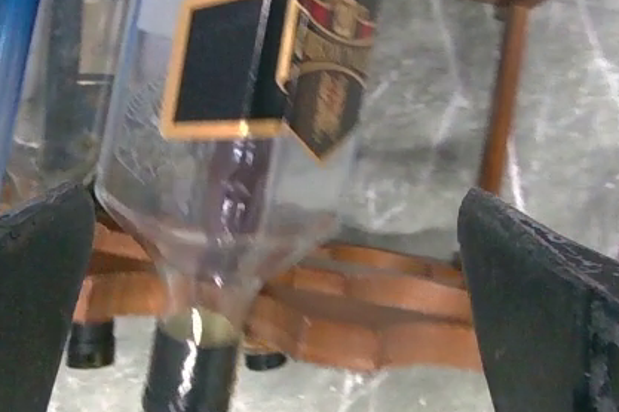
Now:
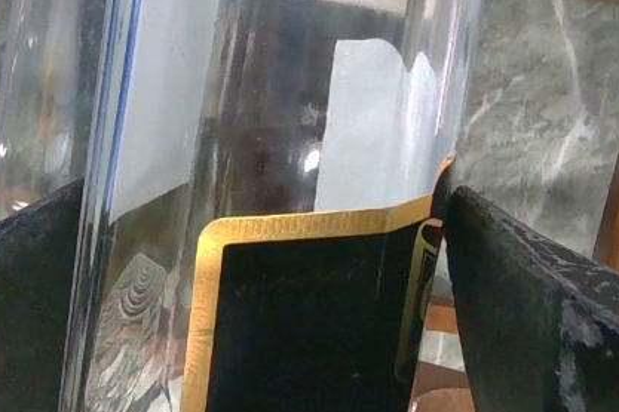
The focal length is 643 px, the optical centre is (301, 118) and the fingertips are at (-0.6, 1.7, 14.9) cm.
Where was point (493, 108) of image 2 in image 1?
[390, 86]
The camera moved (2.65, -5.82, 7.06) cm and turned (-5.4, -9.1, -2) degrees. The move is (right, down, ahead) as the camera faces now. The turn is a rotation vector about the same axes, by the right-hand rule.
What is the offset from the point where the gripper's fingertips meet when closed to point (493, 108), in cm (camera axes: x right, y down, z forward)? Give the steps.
Match in image 1: (390, 86)
Lens distortion: small
Corrected for the turn = (390, 86) rotated by (5.4, 9.1, 2) degrees = (501, 28)
Parallax in y = 28 − 108 = -80 px
Pixels from centre = 28 − 118 = -90 px
Depth = (focal length × move down − pixels from centre × move ahead) / parallax = (643 × (-5.82) − (-90) × 7.06) / (-80) = (-3742.26 − (-635.4)) / (-80) = -3106.86 / (-80) = 38.8 cm
Right of the camera = (x − centre x) × depth / focal length = (493 − 301) × 38.8 / 643 = 11.6 cm
Down from the camera = (y − centre y) × depth / focal length = (108 − 118) × 38.8 / 643 = -0.6 cm
Offset = (right, down, depth) − fingertips = (11.6, -0.6, 38.8) − (-0.6, 1.7, 14.9) = (12.2, -2.3, 23.9) cm
Is that point where the fingertips would close? no
